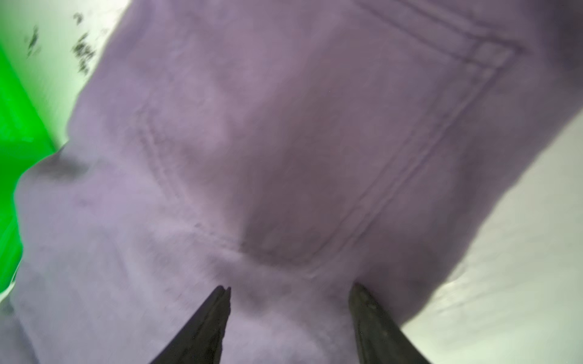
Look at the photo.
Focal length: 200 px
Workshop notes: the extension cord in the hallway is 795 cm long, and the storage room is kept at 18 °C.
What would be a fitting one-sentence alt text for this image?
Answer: Two dark gripper tips next to a purple-grey cloth with a stitched pocket.
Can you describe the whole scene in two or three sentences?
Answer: A close-up view shows a piece of purple-grey fabric with a stitched pocket, lying over a pale surface. Two dark gripper tips reach in from the bottom edge. There is a bright green area at the left edge and some dark marks on a pale area at the top left.
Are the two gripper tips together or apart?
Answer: Apart
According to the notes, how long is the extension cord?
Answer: 795 cm
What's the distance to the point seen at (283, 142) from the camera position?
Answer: 10.3 cm
